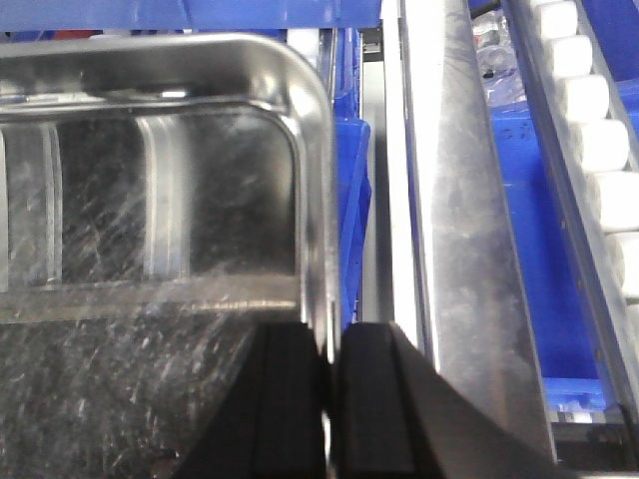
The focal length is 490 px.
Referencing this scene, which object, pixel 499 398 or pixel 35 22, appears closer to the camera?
pixel 499 398

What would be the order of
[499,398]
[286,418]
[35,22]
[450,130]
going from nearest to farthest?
[286,418] → [499,398] → [450,130] → [35,22]

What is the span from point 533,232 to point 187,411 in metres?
0.763

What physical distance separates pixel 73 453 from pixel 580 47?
0.321 m

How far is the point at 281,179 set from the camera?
0.531 feet

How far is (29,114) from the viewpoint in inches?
7.54

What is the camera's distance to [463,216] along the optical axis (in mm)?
223

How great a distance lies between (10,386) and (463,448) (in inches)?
5.69

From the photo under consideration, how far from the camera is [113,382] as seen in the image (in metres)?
0.148

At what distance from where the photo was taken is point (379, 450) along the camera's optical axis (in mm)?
73

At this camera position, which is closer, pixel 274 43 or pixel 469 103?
pixel 274 43

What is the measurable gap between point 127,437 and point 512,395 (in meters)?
0.138

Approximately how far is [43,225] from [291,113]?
104 millimetres

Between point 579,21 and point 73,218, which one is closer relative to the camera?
point 73,218

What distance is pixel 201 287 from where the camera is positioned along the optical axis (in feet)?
0.503

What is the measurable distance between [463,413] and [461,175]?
17.0 cm

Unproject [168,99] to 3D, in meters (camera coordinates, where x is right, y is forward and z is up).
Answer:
(-0.057, 0.184, 0.046)

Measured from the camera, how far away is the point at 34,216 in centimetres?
18.9

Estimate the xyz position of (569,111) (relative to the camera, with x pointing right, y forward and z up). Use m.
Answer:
(0.138, 0.274, 0.062)

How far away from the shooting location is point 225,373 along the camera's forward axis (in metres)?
0.158

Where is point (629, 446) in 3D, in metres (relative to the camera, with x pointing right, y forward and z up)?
(0.125, 0.199, -0.091)

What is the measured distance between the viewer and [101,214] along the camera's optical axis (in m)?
0.163

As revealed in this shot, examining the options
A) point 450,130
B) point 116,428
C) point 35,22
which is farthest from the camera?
point 35,22
